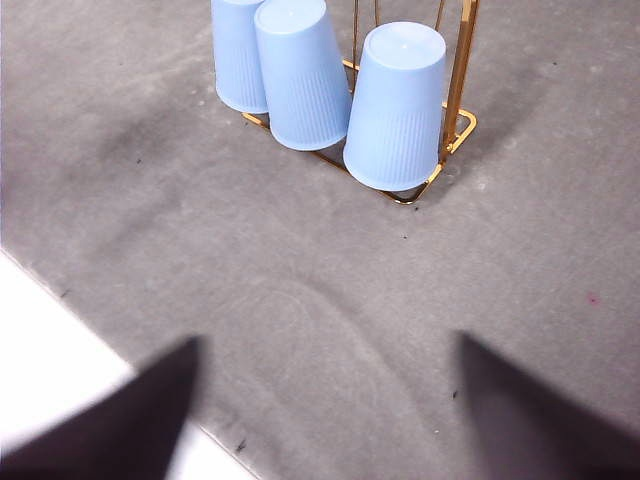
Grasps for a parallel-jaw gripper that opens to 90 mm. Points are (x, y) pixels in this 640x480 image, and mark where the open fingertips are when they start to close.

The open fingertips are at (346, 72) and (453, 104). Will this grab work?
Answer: Yes

